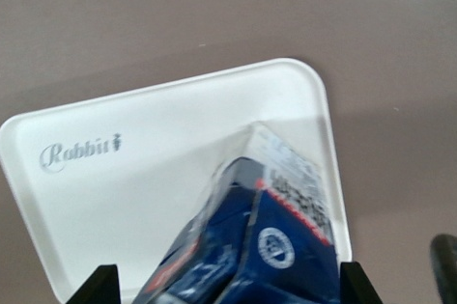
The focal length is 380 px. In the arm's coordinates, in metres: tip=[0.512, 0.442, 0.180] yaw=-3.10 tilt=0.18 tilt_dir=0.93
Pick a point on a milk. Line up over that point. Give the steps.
Milk: at (252, 257)
Going straight down, the gripper lands at: (229, 268)
Error right in the image ≈ 0.012 m
Error up in the image ≈ 0.016 m
Image right, in the arm's axes = (cos(yaw), sin(yaw)) = (cos(-3.10), sin(-3.10)) = (-0.999, -0.042)
Image up, in the arm's axes = (-sin(yaw), cos(yaw)) = (0.042, -0.999)
Move = error right * image right + error up * image up = 0.012 * (-0.999, -0.042) + 0.016 * (0.042, -0.999) = (-0.011, -0.016) m
Goal = tip + move = (0.512, 0.442) + (-0.011, -0.016) = (0.501, 0.426) m
Length of the move = sqrt((-0.011)^2 + (-0.016)^2) = 0.019 m
Lined up before the move (within 0.02 m)? 0.019 < 0.02, so yes
